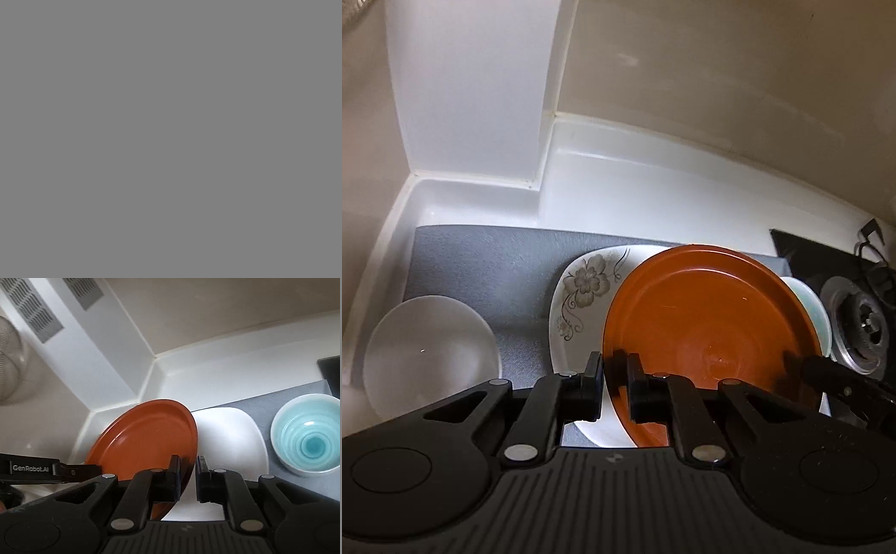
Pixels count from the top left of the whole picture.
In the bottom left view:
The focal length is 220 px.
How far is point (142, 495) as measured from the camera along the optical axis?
0.076m

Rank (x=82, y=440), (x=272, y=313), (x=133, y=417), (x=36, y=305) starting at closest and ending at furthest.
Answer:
(x=133, y=417)
(x=36, y=305)
(x=272, y=313)
(x=82, y=440)

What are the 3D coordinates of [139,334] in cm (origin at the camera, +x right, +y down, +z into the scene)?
(-7.4, -19.2, 49.7)

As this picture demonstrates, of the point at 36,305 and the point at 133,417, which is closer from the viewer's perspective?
the point at 133,417

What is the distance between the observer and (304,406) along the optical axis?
27.2 cm

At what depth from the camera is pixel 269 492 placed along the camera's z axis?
73 mm

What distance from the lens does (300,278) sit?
31.3cm

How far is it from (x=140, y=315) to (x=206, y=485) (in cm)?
45.5

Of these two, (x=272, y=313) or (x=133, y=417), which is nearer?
(x=133, y=417)

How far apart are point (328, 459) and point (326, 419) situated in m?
0.058

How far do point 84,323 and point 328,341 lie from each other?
49.2 centimetres

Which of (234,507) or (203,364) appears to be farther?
(203,364)

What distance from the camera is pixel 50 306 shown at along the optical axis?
1.032ft

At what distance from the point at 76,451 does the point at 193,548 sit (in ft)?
1.534

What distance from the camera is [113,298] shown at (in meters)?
0.424

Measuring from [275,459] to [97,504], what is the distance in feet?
0.921

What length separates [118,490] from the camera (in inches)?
3.44

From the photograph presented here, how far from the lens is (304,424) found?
0.276m

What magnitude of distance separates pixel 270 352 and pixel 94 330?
1.189 ft

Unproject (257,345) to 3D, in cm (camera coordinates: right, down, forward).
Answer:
(19.0, -15.6, 44.3)

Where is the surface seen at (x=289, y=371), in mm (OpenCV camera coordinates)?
(229, -85, 376)

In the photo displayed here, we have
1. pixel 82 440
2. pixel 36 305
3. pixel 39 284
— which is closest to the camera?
pixel 39 284

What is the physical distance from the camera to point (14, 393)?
34.7cm
